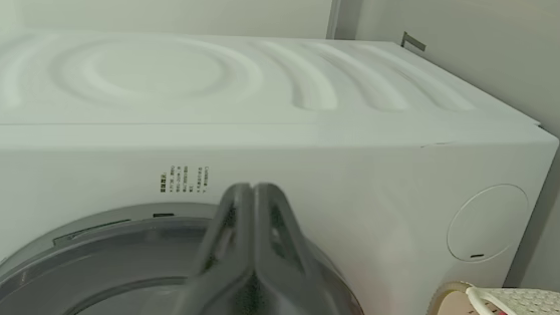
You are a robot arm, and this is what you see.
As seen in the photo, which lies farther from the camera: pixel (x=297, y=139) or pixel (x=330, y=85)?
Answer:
pixel (x=330, y=85)
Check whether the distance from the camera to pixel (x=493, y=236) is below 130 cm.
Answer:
Yep
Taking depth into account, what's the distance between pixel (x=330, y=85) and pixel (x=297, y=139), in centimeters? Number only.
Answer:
17
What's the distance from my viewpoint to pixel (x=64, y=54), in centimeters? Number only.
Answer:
70
